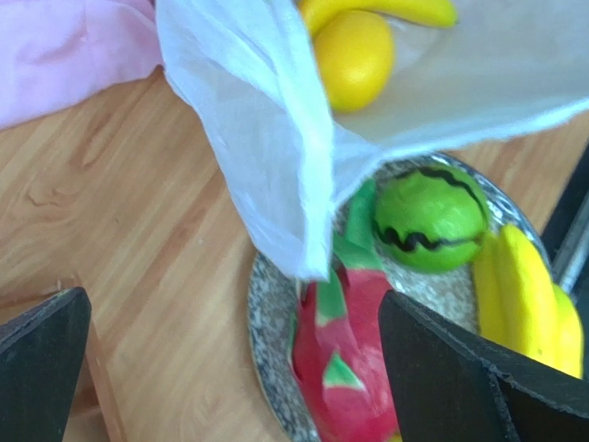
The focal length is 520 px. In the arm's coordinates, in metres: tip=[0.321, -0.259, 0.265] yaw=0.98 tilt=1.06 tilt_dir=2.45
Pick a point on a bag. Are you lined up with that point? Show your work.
Bag: at (246, 102)
Spot straight below the gripper: (175, 319)
Offset right in the image ≈ 0.014 m
Offset up in the image ≈ 0.092 m
Image right, in the arm's axes = (cos(yaw), sin(yaw)) = (cos(0.98), sin(0.98)) = (0.557, 0.830)
Image up, in the arm's axes = (-sin(yaw), cos(yaw)) = (-0.830, 0.557)
Move = offset right · image right + offset up · image up = 0.014 · (0.557, 0.830) + 0.092 · (-0.830, 0.557) = (-0.069, 0.063) m
New position = tip + move = (0.321, -0.259) + (-0.069, 0.063) = (0.252, -0.196) m
Distance to move = √((-0.069)² + 0.063²) = 0.093 m
Lined up (within 0.02 m)? 0.093 ≥ 0.02, so no
